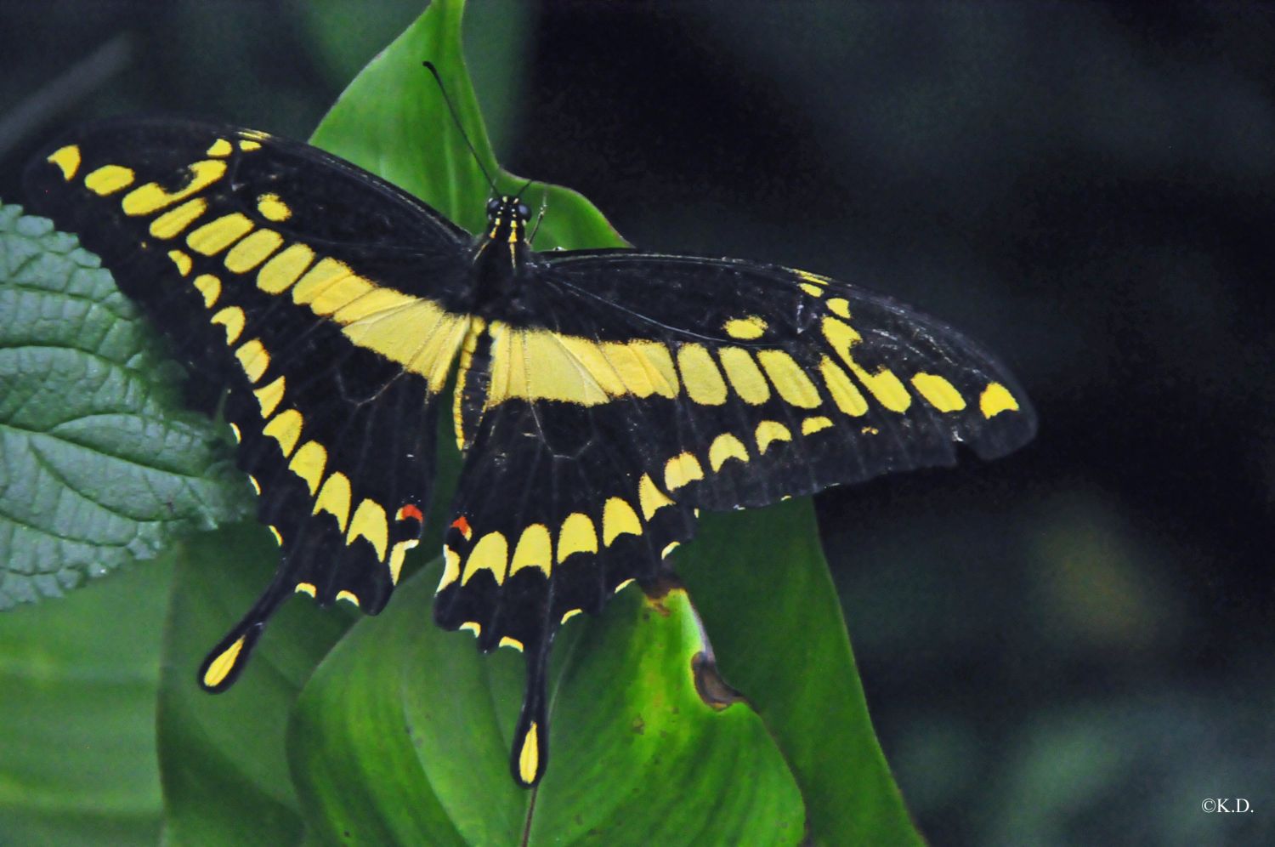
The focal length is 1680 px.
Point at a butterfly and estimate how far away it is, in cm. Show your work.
Pixel: (523, 372)
Edges: (33, 204), (1012, 449)
Size in the image = √((1012 − 33)² + (449 − 204)²) = 1009 px
Physical size ≈ 11.0 cm
Depth = focal length × physical size ÷ size in the image = 1680 × 11.0 ÷ 1009 = 18.3 cm
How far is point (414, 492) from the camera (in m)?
0.181
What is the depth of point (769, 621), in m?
0.186
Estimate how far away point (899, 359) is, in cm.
17.9
